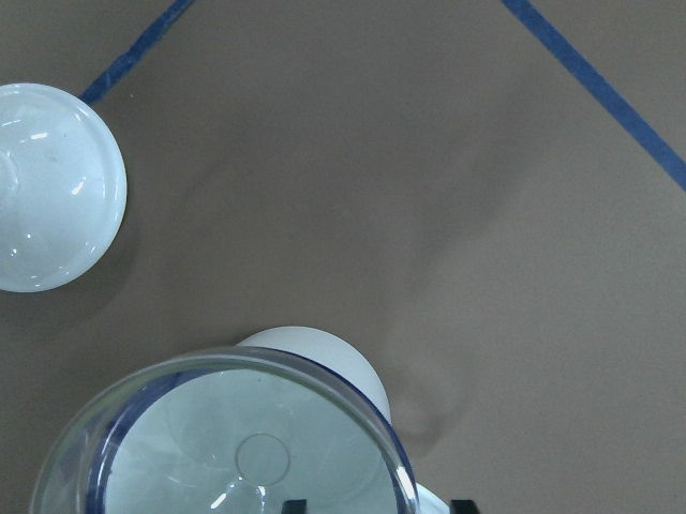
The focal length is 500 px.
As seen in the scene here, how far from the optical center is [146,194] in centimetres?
26.0

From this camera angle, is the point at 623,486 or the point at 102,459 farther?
the point at 623,486

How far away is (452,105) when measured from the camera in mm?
249

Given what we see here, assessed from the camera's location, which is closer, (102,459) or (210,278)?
(102,459)

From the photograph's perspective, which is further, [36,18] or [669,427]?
[36,18]

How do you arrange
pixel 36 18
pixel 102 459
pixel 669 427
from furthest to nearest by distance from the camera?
pixel 36 18 → pixel 669 427 → pixel 102 459

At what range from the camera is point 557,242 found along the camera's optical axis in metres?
0.246

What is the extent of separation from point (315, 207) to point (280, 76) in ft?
0.228

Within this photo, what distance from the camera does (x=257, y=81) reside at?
0.256 metres

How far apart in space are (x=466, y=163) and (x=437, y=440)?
14.0 cm

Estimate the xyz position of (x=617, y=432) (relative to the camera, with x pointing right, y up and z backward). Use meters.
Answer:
(0.135, -0.085, -0.244)

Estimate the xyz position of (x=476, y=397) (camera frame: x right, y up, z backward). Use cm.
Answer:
(6.7, -6.9, -24.9)

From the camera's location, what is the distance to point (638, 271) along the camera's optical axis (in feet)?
0.798

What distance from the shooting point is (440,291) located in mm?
250

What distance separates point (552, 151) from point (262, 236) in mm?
151

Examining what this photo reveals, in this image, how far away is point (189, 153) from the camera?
0.258 metres

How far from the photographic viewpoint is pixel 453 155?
0.818 feet

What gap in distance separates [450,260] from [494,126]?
70 millimetres

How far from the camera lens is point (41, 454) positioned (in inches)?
10.36

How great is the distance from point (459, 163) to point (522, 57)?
6.1cm

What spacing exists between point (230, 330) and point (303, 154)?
0.098 metres

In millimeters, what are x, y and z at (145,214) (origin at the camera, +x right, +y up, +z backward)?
(-103, 23, -260)

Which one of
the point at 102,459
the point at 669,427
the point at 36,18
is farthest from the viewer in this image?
the point at 36,18
